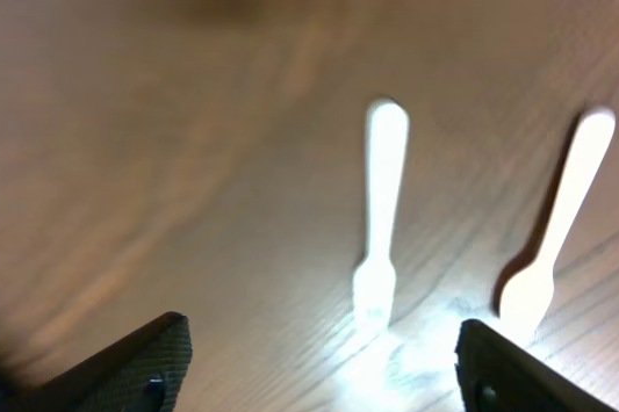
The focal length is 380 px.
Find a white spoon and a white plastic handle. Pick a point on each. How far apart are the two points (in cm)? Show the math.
White spoon: at (528, 288), depth ≈ 26.4 cm
White plastic handle: at (387, 127), depth ≈ 25.1 cm
Offset in the image plane ≈ 15.1 cm
Depth offset = 26.4 − 25.1 = 1.3 cm
Total distance = √(offset in the image plane² + depth offset²) = √(15.1² + 1.3²) = 15.2 cm
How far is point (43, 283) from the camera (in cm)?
28.9
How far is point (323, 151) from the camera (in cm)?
25.7
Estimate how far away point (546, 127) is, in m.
0.245
